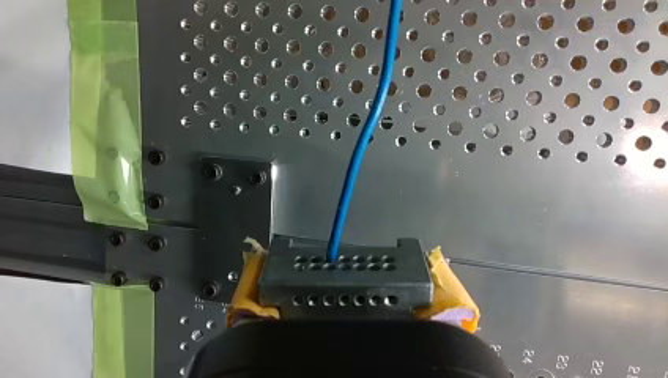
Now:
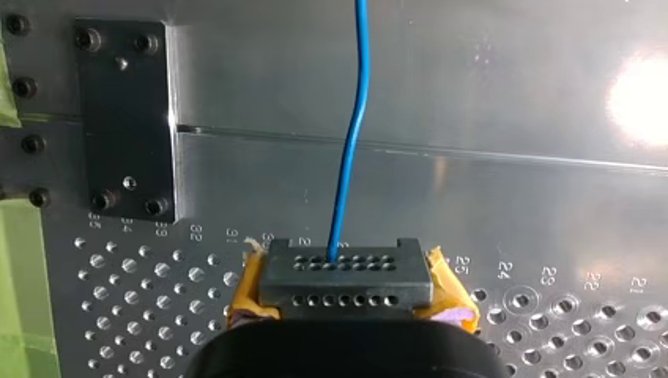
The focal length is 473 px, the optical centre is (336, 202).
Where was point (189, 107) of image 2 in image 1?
[285, 223]
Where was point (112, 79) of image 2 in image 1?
[228, 200]
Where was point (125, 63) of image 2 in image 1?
[239, 189]
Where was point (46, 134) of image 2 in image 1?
[167, 236]
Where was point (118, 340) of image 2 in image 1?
out of view
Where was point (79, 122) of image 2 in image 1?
[196, 228]
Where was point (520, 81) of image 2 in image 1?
[539, 216]
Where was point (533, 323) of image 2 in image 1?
out of view
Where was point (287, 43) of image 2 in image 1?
[363, 180]
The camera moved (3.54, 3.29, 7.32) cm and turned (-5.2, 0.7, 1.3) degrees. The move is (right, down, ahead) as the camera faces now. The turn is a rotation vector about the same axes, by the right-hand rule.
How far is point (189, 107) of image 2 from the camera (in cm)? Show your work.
Same point in image 1: (285, 223)
Lens distortion: small
With the camera's turn undone = (285, 223) rotated by (5.2, -0.7, -1.3) degrees = (279, 181)
Parallax in x = 279 - 189 = 90 px
Pixels from centre = 279 - 336 = -57 px
Depth = (focal length * move right - pixels from centre * move ahead) / parallax = (473 * 3.54 - (-57) * 7.32) / 90 = (1674.42 - (-417.24)) / 90 = 2091.66 / 90 = 23.2 cm
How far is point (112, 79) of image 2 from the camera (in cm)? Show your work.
Same point in image 1: (228, 200)
Lens distortion: small
With the camera's turn undone = (228, 200) rotated by (5.2, -0.7, -1.3) degrees = (221, 159)
Parallax in x = 221 - 112 = 109 px
Pixels from centre = 221 - 336 = -115 px
Depth = (focal length * move right - pixels from centre * move ahead) / parallax = (473 * 3.54 - (-115) * 7.32) / 109 = (1674.42 - (-841.8)) / 109 = 2516.22 / 109 = 23.1 cm
